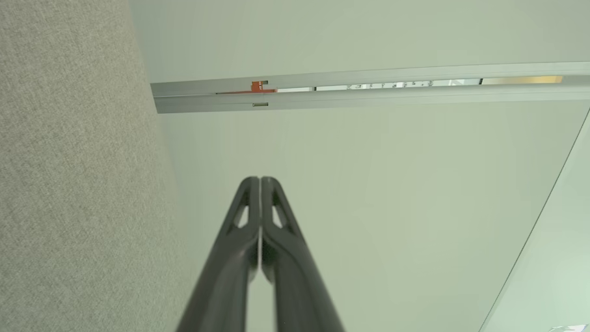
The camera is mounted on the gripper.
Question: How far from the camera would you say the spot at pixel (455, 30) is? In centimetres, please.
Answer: 66.8

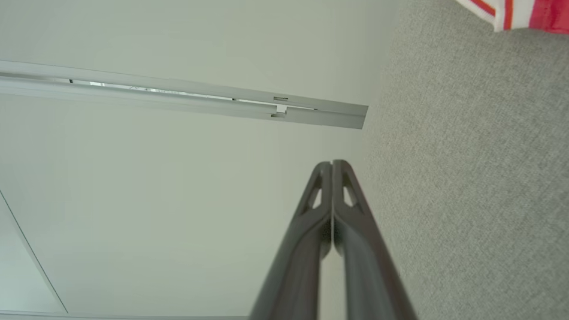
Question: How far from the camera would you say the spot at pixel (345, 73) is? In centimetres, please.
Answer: 70.4

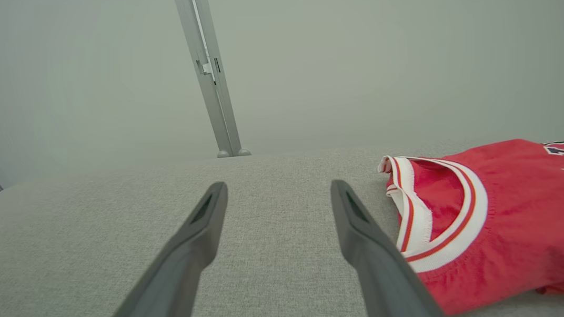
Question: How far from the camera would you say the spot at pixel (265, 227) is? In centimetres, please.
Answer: 28.3

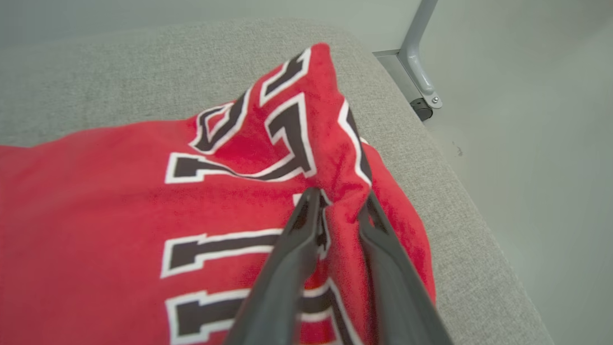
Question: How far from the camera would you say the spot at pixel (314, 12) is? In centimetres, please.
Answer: 56.3

